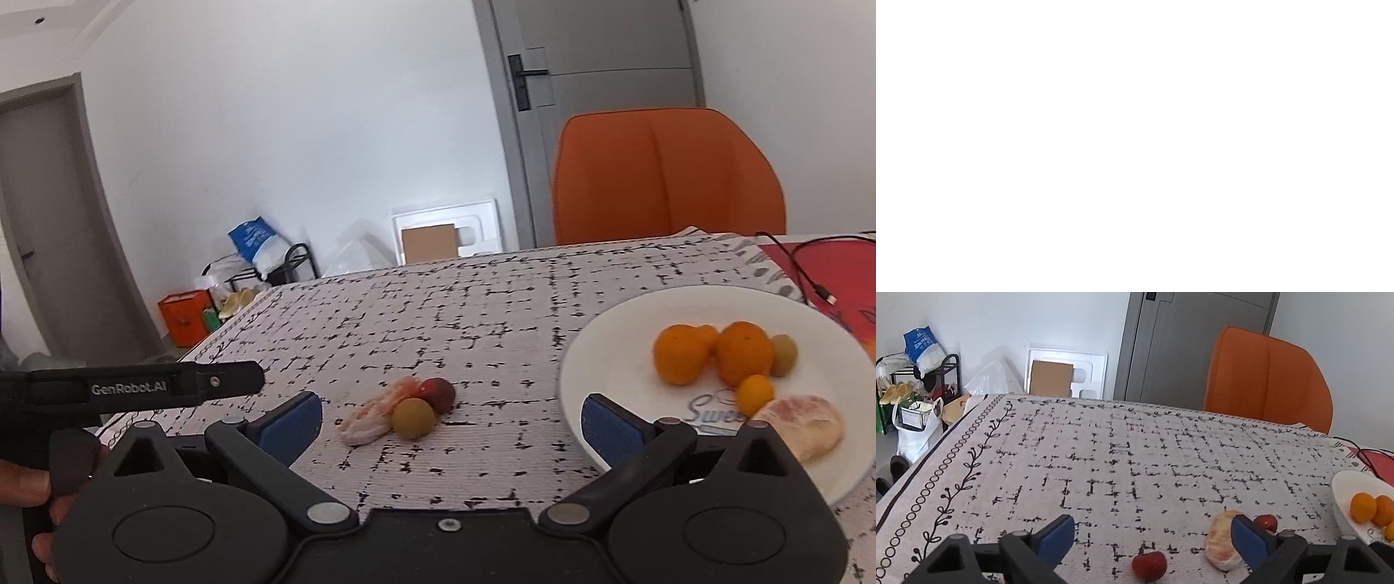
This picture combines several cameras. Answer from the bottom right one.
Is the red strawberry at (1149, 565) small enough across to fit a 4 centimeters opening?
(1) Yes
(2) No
(1)

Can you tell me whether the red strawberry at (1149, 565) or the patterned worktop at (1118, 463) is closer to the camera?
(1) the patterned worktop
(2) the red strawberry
(2)

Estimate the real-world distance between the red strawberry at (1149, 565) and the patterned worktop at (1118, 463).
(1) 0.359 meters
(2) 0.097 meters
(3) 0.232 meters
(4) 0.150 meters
(4)

